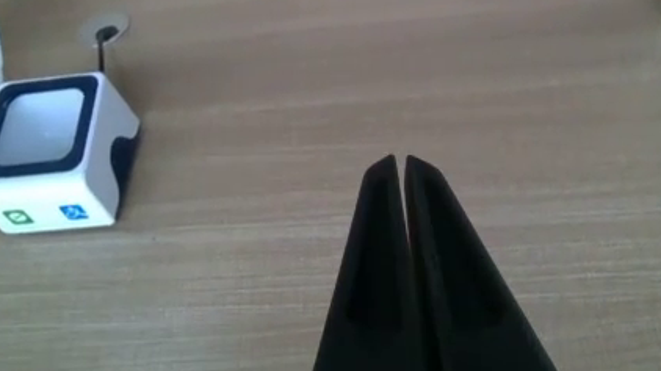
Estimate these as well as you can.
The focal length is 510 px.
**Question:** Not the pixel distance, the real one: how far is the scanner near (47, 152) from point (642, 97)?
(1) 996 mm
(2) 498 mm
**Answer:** (2)

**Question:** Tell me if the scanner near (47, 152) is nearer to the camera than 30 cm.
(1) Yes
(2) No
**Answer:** (2)

